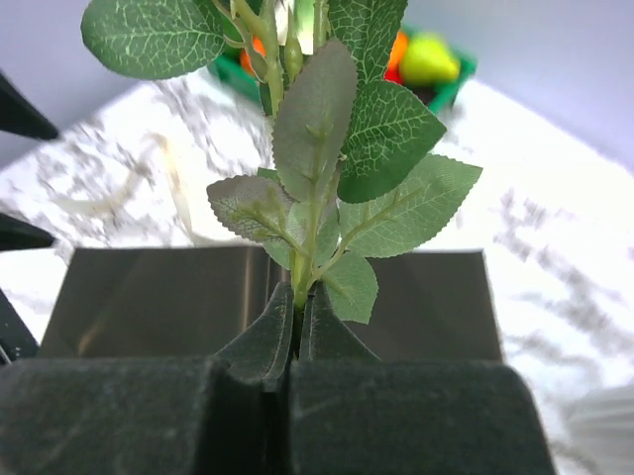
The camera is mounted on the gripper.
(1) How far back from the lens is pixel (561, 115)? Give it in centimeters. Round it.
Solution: It's roughly 57 cm from the lens.
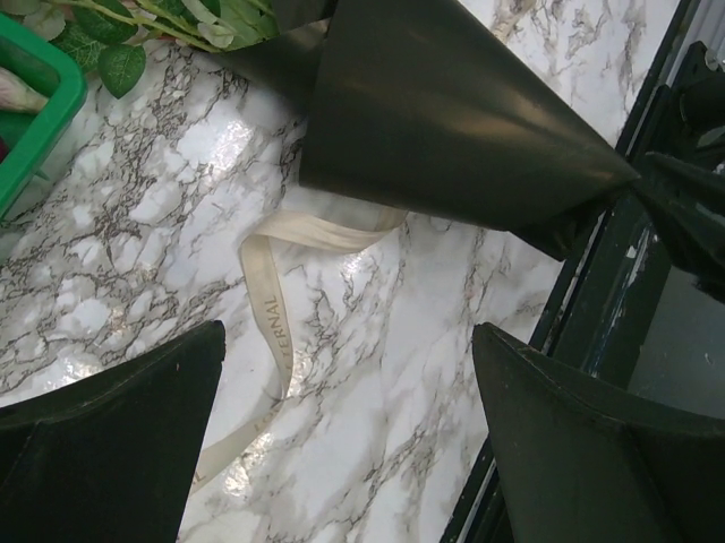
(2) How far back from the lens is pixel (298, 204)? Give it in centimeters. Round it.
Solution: It's roughly 37 cm from the lens.
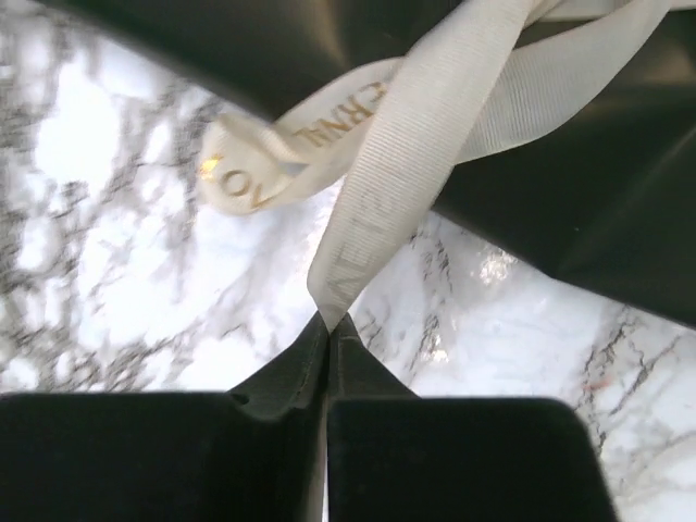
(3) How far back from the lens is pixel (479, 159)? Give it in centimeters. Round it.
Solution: It's roughly 13 cm from the lens.
